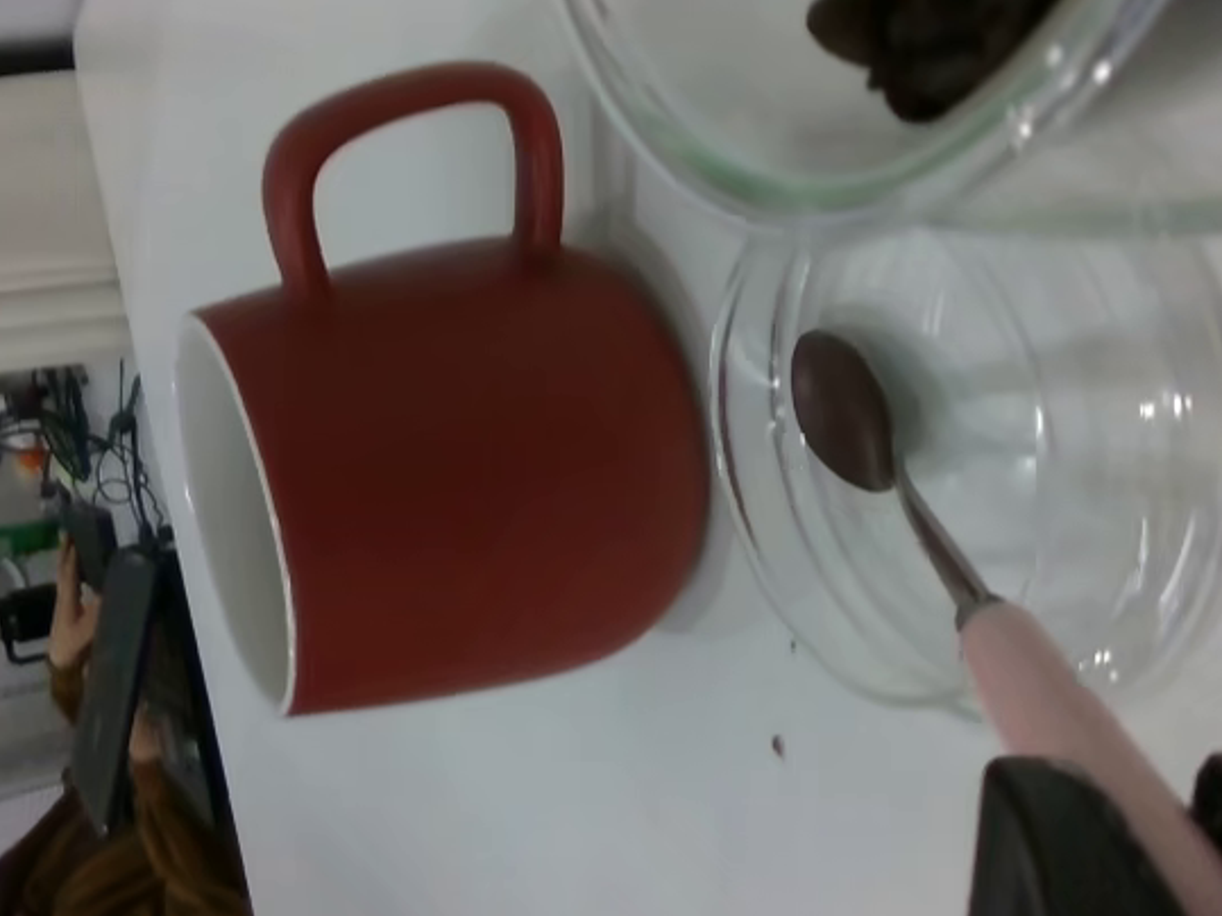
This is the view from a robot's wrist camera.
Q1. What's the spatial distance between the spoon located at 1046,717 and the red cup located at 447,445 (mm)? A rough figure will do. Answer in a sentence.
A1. The real-world distance between the spoon located at 1046,717 and the red cup located at 447,445 is approximately 133 millimeters.

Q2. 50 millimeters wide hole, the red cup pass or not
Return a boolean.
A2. False

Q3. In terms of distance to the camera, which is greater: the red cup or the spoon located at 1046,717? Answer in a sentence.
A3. Comparing the red cup with the spoon located at 1046,717, the object at greater depth is the red cup.

